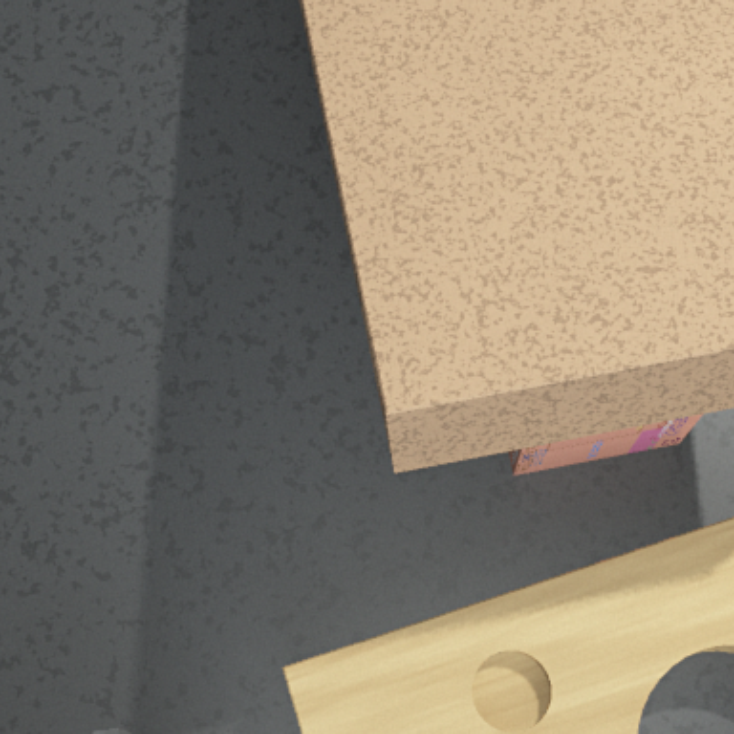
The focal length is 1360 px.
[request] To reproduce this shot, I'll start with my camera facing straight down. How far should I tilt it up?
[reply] about 16°
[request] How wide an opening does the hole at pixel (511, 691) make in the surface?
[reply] about 2.0 centimeters
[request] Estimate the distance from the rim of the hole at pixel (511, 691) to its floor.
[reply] about 0.5 centimeters
